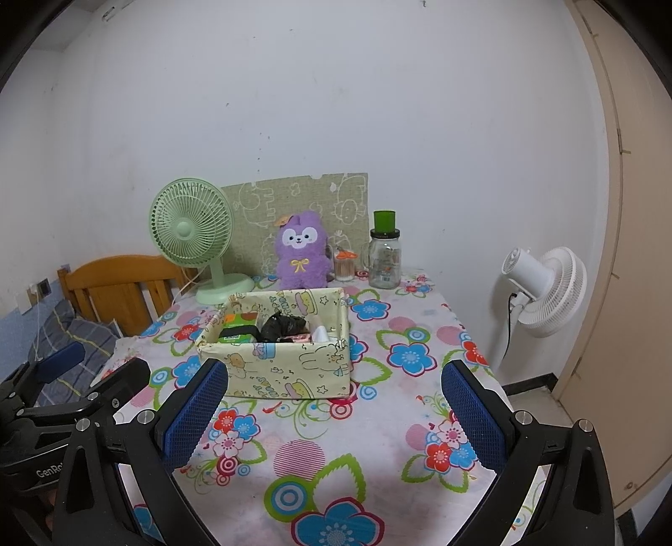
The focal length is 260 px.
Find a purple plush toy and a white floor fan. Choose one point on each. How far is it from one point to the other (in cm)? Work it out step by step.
Purple plush toy: at (304, 266), depth ≈ 63.0 cm
White floor fan: at (551, 283), depth ≈ 54.8 cm
Gap in the image plane ≈ 69.7 cm
Depth gap = 63.0 - 54.8 = 8.2 cm
Total distance = sqrt(gap in the image plane^2 + depth gap^2) = sqrt(69.7^2 + 8.2^2) = 70.2 cm
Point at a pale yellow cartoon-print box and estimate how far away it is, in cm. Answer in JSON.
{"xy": [262, 370], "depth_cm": 30.3}
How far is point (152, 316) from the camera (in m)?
0.873
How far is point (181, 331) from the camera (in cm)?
50.6
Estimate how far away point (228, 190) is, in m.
0.685
